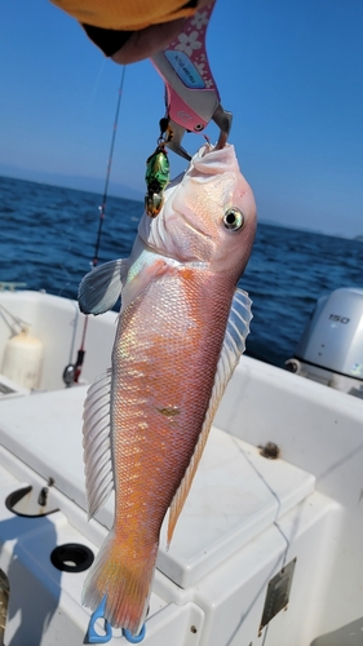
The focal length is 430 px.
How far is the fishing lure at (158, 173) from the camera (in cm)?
32.2
